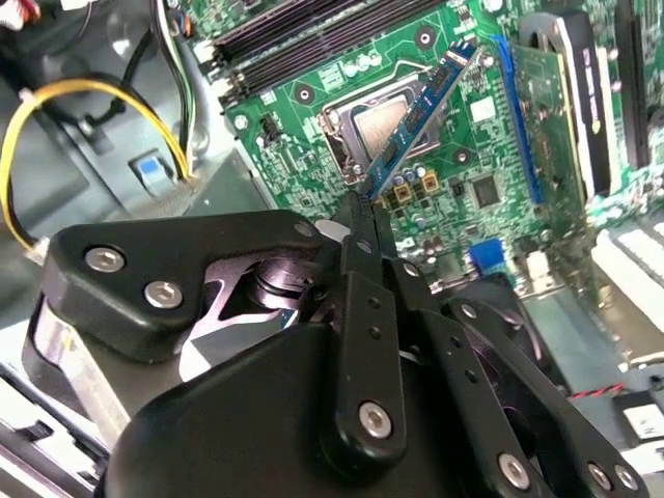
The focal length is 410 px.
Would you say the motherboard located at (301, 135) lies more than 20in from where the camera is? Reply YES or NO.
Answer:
NO
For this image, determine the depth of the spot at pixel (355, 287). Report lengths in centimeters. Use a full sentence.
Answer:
The distance between the lens and the spot at pixel (355, 287) is 9.7cm.
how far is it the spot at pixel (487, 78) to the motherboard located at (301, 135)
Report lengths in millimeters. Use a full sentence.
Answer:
The segment joining the spot at pixel (487, 78) and the motherboard located at (301, 135) has a length of 115mm.
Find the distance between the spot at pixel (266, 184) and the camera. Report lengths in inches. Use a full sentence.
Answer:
The camera is separated from the spot at pixel (266, 184) by 10.9in.
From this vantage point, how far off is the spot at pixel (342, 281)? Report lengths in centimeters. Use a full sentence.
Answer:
Looking through the camera, the spot at pixel (342, 281) is about 10.1cm away.
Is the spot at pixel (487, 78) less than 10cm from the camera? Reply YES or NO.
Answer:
NO
